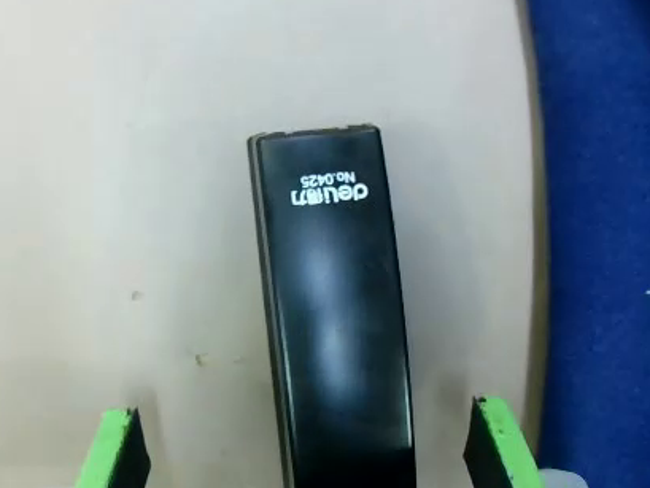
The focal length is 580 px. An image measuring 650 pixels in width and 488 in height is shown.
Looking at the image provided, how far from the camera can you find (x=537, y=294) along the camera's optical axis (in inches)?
6.70

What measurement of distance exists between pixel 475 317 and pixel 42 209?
12.9 cm

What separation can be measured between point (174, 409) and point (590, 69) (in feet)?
0.492

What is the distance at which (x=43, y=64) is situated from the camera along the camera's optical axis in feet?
0.465

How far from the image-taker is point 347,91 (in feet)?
0.505

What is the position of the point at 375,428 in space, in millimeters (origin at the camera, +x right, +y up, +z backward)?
(11, -39, -119)

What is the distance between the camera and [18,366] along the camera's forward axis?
0.498 ft

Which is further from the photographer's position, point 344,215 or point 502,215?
point 502,215

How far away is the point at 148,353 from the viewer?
157 mm

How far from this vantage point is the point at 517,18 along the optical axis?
0.517 ft

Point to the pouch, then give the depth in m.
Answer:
[646, 194], 0.133 m

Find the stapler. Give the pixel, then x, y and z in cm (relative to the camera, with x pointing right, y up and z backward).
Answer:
(334, 388), at (0.2, -3.0, -11.8)

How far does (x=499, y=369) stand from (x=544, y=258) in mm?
37

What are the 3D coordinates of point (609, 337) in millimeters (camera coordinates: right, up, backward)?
(77, -24, -142)

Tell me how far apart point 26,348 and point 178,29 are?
0.101 meters

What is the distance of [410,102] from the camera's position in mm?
157

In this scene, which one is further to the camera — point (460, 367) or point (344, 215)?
point (460, 367)

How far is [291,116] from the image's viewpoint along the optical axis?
6.02 inches
